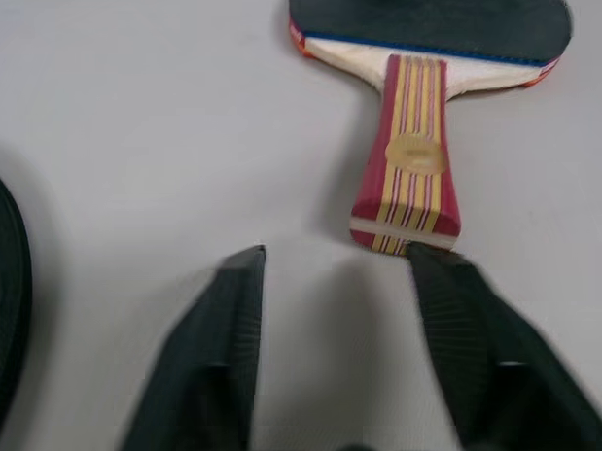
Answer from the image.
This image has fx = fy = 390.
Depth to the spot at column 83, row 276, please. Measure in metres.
The spot at column 83, row 276 sits about 0.123m away.

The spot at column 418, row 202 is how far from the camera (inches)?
Close to 4.4in.

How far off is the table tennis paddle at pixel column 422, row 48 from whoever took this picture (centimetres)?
I'd say 16.9cm.

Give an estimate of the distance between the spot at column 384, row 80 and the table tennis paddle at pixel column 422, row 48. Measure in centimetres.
Looks like 3.0cm.

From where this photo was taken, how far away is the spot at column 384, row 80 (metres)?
The camera is 0.156m from the spot at column 384, row 80.

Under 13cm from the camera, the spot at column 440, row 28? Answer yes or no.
No.

